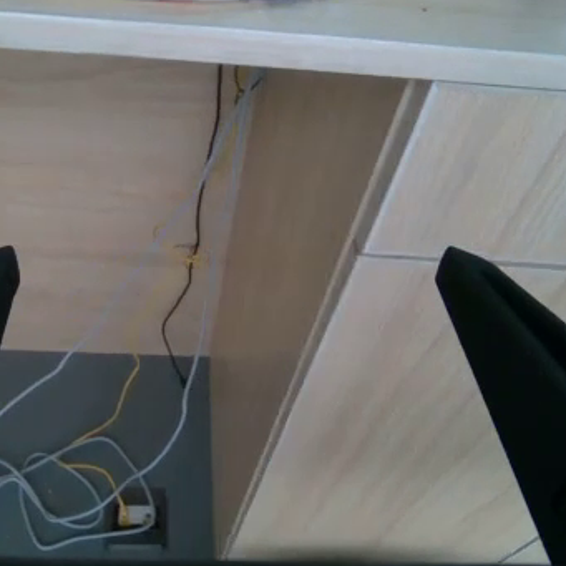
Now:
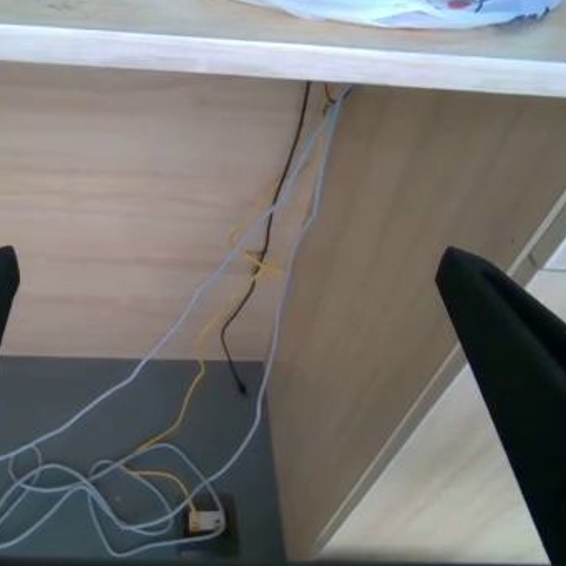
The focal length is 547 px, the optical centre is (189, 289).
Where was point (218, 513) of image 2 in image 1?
[148, 507]
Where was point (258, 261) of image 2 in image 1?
[192, 254]
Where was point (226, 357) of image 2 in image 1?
[167, 352]
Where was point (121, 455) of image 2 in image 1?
[56, 448]
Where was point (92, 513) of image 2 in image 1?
[21, 505]
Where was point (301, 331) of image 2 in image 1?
[226, 324]
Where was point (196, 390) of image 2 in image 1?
[137, 384]
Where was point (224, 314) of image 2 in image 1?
[163, 308]
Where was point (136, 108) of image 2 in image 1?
[49, 98]
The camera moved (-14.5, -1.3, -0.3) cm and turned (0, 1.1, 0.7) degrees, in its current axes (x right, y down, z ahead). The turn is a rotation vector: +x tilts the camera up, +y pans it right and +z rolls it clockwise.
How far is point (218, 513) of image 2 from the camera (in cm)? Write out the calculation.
In image 1: (148, 507)
Lens distortion: small
With the camera's turn undone = (148, 507) rotated by (0, -1.1, -0.7) degrees = (140, 508)
Disparity in x = 140 - 218 = -78 px
Pixels from centre = 140 - 189 = -49 px
Depth = (focal length * move right - pixels from centre * move ahead) / disparity = (547 * (-14.5) - (-49) * (-0.3)) / (-78) = (-7931.5 - 14.7) / (-78) = -7946.2 / (-78) = 101.9 cm
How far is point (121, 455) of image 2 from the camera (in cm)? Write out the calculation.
In image 1: (56, 448)
Lens distortion: small
With the camera's turn undone = (56, 448) rotated by (0, -1.1, -0.7) degrees = (47, 450)
Disparity in x = 47 - 121 = -74 px
Pixels from centre = 47 - 189 = -142 px
Depth = (focal length * move right - pixels from centre * move ahead) / disparity = (547 * (-14.5) - (-142) * (-0.3)) / (-74) = (-7931.5 - 42.6) / (-74) = -7974.1 / (-74) = 107.8 cm
